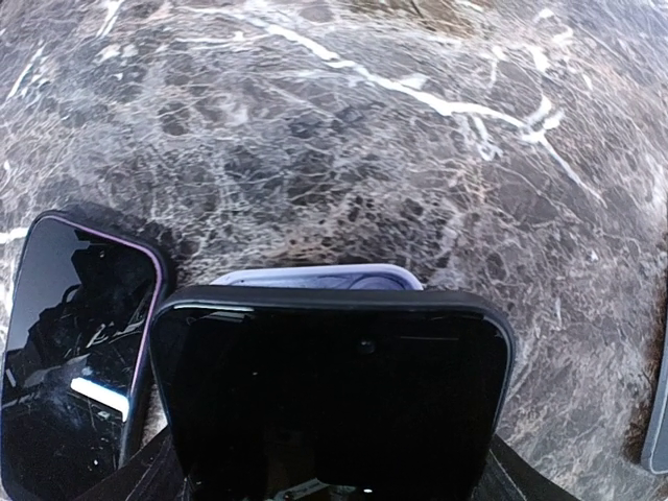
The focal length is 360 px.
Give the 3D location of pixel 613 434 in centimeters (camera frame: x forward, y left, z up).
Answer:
(11.2, -13.3, -8.4)

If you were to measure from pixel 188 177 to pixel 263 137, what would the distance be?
3.4 cm

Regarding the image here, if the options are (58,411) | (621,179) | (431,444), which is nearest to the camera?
(431,444)

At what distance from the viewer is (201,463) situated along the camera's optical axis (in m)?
0.077

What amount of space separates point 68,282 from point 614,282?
0.746 ft

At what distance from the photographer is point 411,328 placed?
0.216 feet

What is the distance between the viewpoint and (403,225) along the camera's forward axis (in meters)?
0.128

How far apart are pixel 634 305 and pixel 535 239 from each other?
0.065 meters

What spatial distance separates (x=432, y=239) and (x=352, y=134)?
0.051 meters

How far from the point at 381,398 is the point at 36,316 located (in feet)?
0.441

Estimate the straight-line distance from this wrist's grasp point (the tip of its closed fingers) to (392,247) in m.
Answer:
0.067

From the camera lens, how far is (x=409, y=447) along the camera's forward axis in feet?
0.235

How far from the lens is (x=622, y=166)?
5.18 inches

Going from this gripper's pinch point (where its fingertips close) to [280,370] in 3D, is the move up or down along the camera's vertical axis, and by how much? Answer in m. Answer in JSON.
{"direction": "up", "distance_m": 0.028}

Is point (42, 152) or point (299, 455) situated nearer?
point (299, 455)

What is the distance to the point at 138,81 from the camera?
0.141m

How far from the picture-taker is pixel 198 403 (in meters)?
0.073

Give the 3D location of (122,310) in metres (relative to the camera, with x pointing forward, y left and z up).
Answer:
(0.112, 0.071, -0.021)

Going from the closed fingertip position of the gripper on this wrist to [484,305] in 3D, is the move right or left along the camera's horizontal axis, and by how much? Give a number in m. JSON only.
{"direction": "right", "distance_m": 0.032}

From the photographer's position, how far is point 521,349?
12.0cm

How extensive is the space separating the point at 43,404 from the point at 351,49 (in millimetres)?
200

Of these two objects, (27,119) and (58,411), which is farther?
(27,119)

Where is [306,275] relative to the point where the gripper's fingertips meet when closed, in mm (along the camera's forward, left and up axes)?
(30, 7, 44)

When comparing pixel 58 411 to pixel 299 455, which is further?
pixel 58 411

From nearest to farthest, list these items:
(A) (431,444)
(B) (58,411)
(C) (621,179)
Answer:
(A) (431,444) < (B) (58,411) < (C) (621,179)

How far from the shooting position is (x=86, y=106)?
140 millimetres

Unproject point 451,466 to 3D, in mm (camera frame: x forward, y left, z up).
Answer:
(72, -31, -52)
